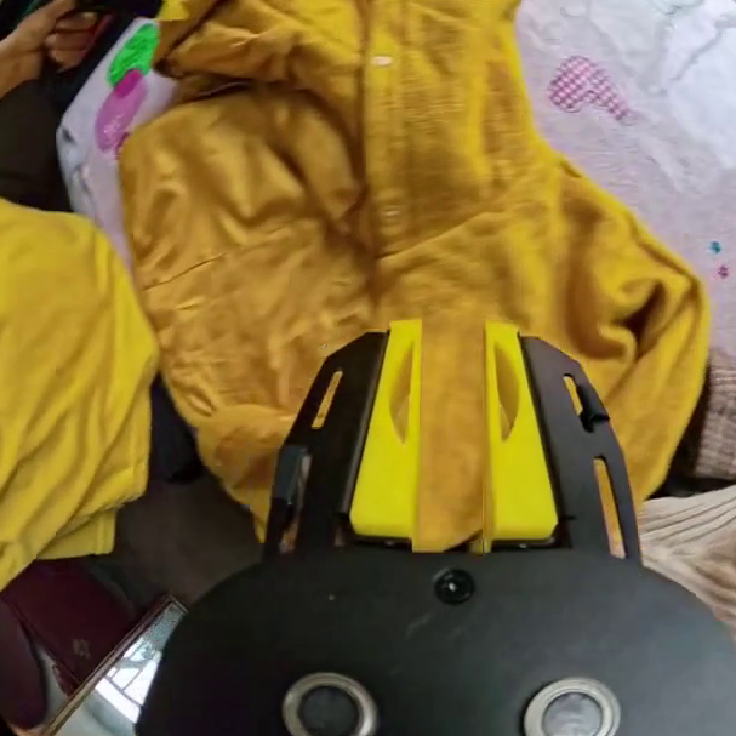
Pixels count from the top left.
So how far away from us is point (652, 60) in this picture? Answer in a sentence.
I'd estimate 0.176 m.
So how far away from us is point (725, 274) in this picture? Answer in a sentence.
I'd estimate 0.210 m.
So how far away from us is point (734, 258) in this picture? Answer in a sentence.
I'd estimate 0.202 m.
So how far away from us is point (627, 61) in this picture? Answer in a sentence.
I'd estimate 0.188 m.
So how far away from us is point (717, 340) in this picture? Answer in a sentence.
I'd estimate 0.227 m.
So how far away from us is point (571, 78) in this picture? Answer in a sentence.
I'd estimate 0.215 m.
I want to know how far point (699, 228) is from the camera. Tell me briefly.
Maybe 0.211 m.
